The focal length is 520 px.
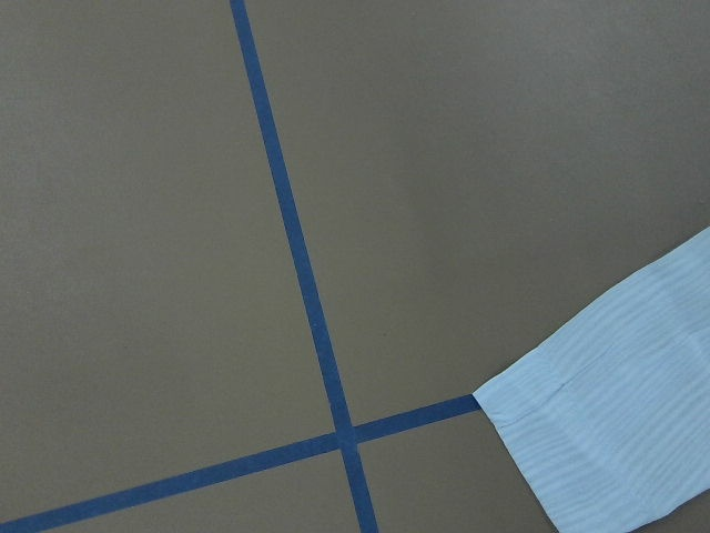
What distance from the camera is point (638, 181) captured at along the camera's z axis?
0.33 metres

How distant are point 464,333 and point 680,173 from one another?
17.7cm

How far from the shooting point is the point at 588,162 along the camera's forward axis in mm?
334

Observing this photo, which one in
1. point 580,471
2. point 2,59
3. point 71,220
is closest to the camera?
point 580,471

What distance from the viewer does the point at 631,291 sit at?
316 millimetres

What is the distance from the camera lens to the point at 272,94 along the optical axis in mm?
346

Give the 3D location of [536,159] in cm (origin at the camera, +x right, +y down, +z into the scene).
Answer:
(11.7, -7.2, 33.5)

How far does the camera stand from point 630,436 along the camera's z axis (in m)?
0.30

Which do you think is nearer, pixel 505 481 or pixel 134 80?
pixel 505 481

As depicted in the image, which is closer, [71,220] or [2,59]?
[71,220]

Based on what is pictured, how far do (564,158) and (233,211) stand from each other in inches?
8.51

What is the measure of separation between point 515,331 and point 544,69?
17.9 centimetres

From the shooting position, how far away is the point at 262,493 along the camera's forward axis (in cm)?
29.5

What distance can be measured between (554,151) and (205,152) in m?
0.23

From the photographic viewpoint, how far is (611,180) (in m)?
0.33

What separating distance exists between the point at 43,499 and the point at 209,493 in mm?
96

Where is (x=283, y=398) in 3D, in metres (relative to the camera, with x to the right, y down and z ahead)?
(-0.043, 0.076, 0.306)

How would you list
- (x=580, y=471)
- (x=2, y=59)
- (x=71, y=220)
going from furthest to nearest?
(x=2, y=59) → (x=71, y=220) → (x=580, y=471)

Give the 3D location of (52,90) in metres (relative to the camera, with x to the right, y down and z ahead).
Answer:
(-0.205, -0.121, 0.348)

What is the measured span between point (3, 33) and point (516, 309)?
1.294 feet

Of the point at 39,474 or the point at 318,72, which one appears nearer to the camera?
the point at 39,474

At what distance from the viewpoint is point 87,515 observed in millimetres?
293

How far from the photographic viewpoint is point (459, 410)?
0.998ft
